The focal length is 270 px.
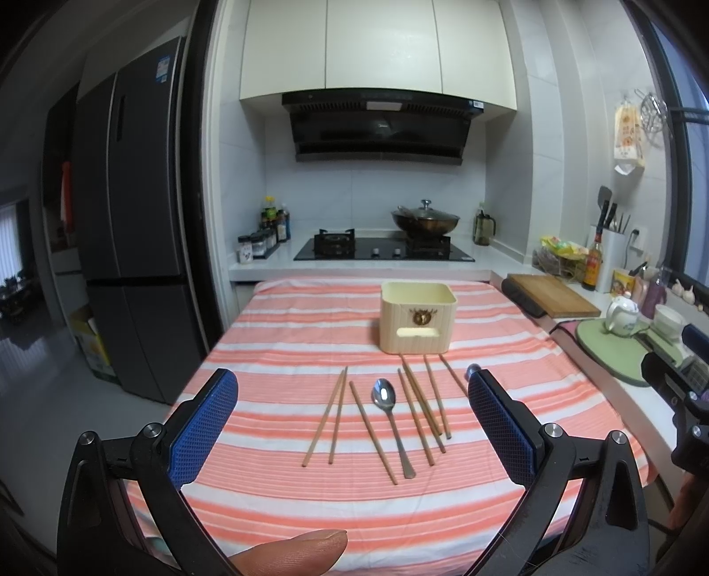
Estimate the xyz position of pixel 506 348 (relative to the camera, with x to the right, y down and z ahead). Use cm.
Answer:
(37.4, 13.3, 57.8)

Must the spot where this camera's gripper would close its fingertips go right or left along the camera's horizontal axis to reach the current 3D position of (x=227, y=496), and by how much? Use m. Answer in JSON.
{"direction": "left", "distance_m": 0.166}

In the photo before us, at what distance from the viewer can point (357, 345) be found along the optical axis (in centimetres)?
61.9

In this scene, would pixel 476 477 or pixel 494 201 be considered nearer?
pixel 476 477

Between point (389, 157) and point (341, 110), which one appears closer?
point (341, 110)

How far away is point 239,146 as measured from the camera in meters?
0.984

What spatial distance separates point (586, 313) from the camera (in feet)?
1.847

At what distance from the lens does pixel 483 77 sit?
0.837 m

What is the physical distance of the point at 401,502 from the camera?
0.878 feet

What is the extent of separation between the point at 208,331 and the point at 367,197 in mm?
1050

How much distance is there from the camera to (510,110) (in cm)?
91.6

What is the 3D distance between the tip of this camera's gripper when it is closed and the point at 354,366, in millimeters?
433

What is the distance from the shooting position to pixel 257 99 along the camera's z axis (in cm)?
94.4

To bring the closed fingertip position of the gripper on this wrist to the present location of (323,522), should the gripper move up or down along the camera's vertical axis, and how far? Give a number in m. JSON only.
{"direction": "down", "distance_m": 0.241}

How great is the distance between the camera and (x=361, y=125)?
1128mm

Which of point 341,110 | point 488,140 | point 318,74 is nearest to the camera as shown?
point 318,74

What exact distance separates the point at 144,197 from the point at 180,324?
0.560 meters

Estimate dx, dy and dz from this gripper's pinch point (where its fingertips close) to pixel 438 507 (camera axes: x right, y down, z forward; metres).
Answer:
(0.110, 0.235, 0.123)

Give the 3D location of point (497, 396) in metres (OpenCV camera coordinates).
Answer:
(0.053, 0.038, 0.085)

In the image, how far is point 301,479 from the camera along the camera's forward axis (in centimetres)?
30.3

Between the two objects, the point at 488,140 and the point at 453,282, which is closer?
the point at 453,282

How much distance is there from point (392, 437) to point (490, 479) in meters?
0.167

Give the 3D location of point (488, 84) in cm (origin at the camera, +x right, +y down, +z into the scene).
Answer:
(61.5, -94.2, 84.8)

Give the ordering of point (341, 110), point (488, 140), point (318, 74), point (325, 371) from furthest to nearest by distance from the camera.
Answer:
point (488, 140)
point (341, 110)
point (318, 74)
point (325, 371)

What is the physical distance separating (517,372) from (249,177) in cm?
128.6

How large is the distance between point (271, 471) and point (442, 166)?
5.070 ft

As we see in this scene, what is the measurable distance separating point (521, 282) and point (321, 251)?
813mm
